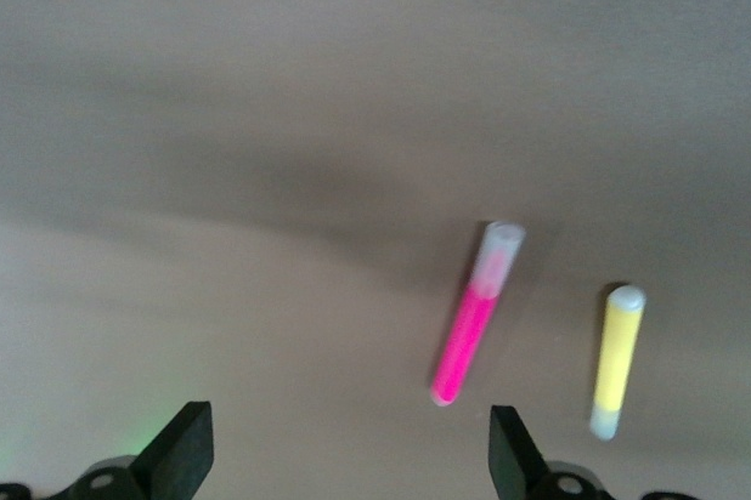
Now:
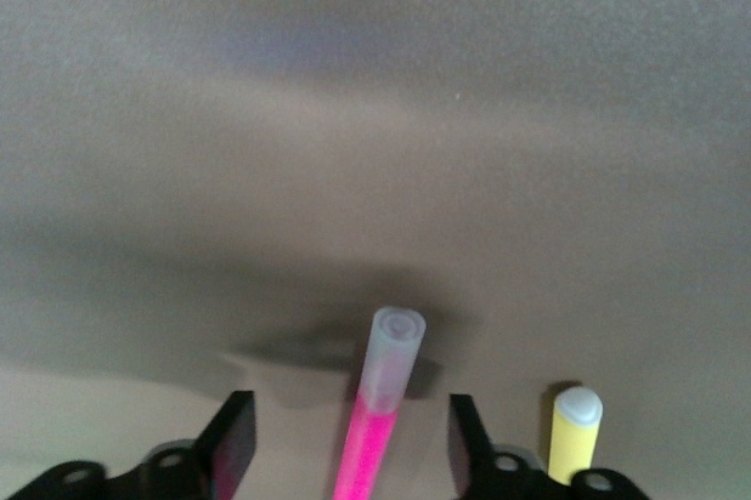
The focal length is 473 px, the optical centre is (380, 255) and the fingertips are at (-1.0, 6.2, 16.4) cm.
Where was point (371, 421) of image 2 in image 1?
[477, 303]
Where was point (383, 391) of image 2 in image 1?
[489, 280]
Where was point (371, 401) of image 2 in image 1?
[479, 288]
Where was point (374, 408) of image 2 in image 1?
[481, 293]
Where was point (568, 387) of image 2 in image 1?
[619, 286]
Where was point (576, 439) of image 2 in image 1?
[624, 322]
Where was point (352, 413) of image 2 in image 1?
[463, 297]
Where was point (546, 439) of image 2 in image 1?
[600, 325]
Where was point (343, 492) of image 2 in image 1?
[448, 362]
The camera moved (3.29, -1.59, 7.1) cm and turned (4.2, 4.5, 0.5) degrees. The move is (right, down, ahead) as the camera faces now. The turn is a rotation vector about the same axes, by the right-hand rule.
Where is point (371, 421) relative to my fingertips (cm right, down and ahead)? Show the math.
Match in image 1: (477, 303)
Lens distortion: small
Without the rotation = (477, 303) rotated by (-4.2, -4.5, -0.5) degrees = (440, 337)
Parallax in y = 337 - 421 = -84 px
Pixels from centre = 337 - 255 = 82 px
Depth = (focal length * move down - pixels from centre * move ahead) / parallax = (473 * (-1.59) - 82 * 7.1) / (-84) = (-752.07 - 582.2) / (-84) = -1334.27 / (-84) = 15.9 cm
Right of the camera = (x - centre x) * depth / focal length = (371 - 380) * 15.9 / 473 = -0.3 cm
Down from the camera = (y - centre y) * depth / focal length = (421 - 255) * 15.9 / 473 = 5.6 cm
Offset = (right, down, depth) - fingertips = (-0.3, 5.6, 15.9) - (-1.0, 6.2, 16.4) = (0.7, -0.6, -0.5) cm
Would the fingertips close on that exact spot? yes
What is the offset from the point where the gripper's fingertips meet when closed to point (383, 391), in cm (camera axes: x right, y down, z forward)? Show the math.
Match in image 1: (489, 280)
Lens distortion: small
Without the rotation = (489, 280) rotated by (-4.2, -4.5, -0.5) degrees = (451, 314)
Parallax in y = 314 - 391 = -77 px
Pixels from centre = 314 - 255 = 59 px
Depth = (focal length * move down - pixels from centre * move ahead) / parallax = (473 * (-1.59) - 59 * 7.1) / (-77) = (-752.07 - 418.9) / (-77) = -1170.97 / (-77) = 15.2 cm
Right of the camera = (x - centre x) * depth / focal length = (383 - 380) * 15.2 / 473 = 0.1 cm
Down from the camera = (y - centre y) * depth / focal length = (391 - 255) * 15.2 / 473 = 4.4 cm
Offset = (right, down, depth) - fingertips = (0.1, 4.4, 15.2) - (-1.0, 6.2, 16.4) = (1.1, -1.8, -1.2) cm
Would the fingertips close on that exact spot? no
